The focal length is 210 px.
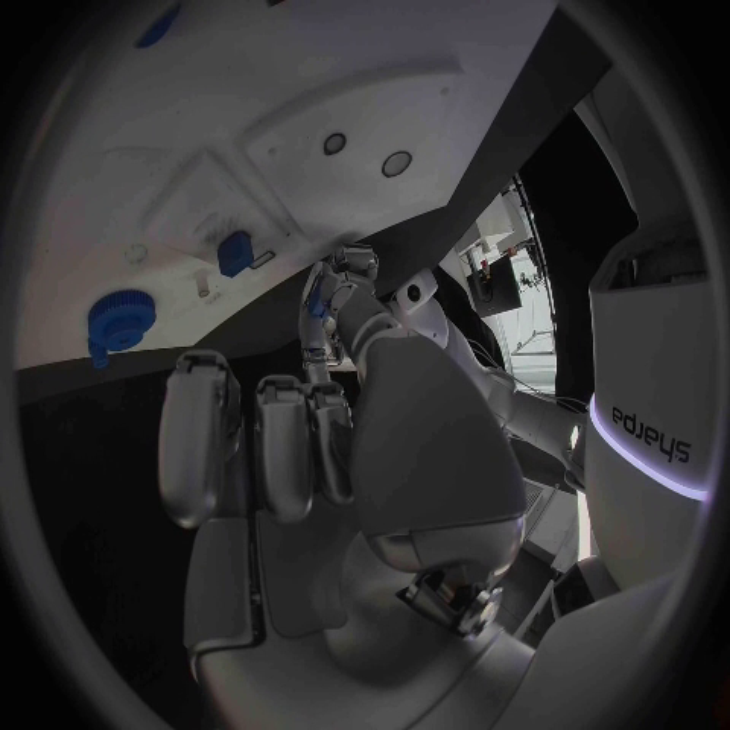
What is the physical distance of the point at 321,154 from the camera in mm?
88

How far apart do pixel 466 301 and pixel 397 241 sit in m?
1.445

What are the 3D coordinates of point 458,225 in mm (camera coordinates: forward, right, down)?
(298, 172, -191)

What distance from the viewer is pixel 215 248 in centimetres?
11.2

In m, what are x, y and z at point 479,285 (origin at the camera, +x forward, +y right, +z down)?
(1.575, 1.073, -0.559)

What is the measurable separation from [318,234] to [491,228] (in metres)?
1.620

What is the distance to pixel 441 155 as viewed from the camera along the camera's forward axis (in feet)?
0.389

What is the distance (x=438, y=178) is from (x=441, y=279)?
1.489 meters

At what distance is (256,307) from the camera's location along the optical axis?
0.272 m

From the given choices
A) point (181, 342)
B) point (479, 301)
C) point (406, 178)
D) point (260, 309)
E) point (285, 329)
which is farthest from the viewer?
point (479, 301)

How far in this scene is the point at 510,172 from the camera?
16.5cm

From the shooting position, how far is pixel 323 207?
135 mm

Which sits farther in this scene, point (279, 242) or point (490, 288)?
point (490, 288)

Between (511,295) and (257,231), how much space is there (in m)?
1.740

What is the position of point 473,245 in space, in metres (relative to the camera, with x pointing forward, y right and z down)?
(1.349, 0.898, -0.741)

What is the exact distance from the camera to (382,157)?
0.105 m

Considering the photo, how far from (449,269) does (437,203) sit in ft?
5.079

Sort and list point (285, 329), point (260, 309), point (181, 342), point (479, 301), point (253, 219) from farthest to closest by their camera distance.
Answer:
point (479, 301) > point (285, 329) > point (260, 309) > point (181, 342) > point (253, 219)

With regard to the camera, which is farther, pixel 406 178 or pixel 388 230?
pixel 388 230

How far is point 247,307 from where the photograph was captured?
10.04 inches

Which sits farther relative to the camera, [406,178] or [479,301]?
[479,301]

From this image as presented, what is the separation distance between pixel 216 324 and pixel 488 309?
195.0 centimetres

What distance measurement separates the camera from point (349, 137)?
8.3 cm
